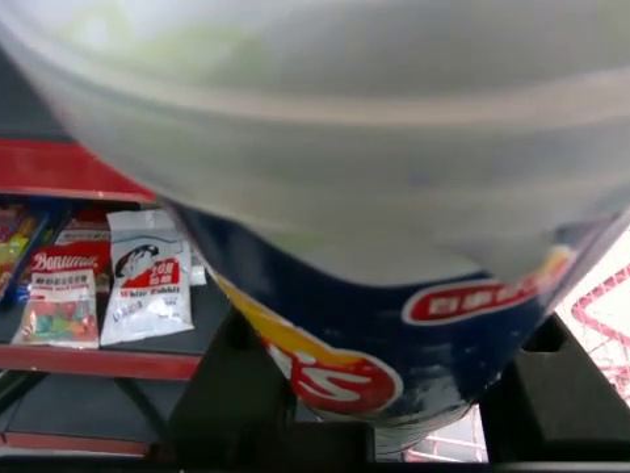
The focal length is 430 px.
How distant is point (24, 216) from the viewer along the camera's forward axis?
0.798 m

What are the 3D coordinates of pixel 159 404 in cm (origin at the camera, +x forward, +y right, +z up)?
(105.2, -36.4, -39.4)

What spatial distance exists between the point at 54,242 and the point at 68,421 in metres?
0.513

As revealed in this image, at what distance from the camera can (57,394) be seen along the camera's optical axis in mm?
1075

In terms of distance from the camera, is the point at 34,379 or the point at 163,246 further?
the point at 34,379

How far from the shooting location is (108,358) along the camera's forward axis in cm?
69.3

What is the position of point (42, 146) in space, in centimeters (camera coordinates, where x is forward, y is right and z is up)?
(33.4, -19.9, 6.6)

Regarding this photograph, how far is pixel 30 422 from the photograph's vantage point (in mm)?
1044

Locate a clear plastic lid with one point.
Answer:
(404, 164)

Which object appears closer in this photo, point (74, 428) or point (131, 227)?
point (131, 227)

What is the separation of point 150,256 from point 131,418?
526 mm

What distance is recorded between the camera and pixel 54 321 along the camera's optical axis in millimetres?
699

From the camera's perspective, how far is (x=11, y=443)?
1.032 meters

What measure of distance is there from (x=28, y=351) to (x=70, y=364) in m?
0.061

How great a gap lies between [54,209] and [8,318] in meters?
0.203

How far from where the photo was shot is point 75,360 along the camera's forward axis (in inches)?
27.68

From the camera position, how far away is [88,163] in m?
0.332

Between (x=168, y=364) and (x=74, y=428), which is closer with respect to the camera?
(x=168, y=364)
